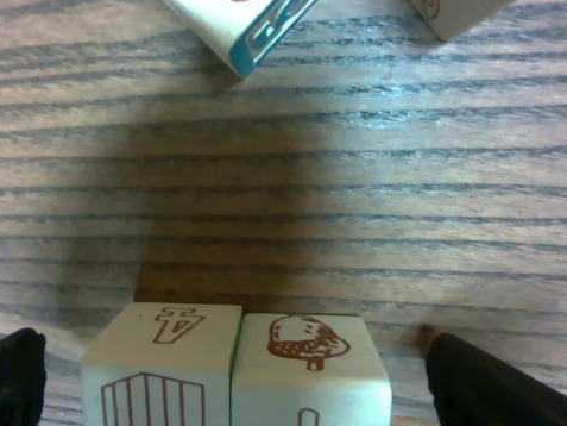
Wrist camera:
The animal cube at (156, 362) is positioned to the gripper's left.
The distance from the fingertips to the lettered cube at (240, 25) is 0.07 meters.
